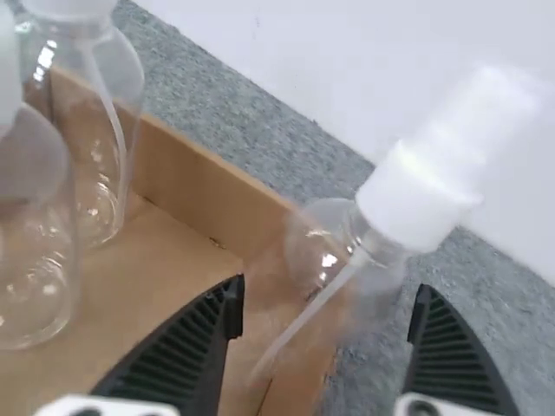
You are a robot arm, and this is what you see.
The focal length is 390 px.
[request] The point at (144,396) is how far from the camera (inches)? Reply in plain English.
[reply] It's 3.1 in away.
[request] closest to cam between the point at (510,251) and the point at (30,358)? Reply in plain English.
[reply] The point at (30,358) is in front.
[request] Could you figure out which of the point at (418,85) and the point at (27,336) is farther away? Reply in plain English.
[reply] The point at (418,85) is further.
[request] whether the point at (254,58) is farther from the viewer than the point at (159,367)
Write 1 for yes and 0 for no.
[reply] 1
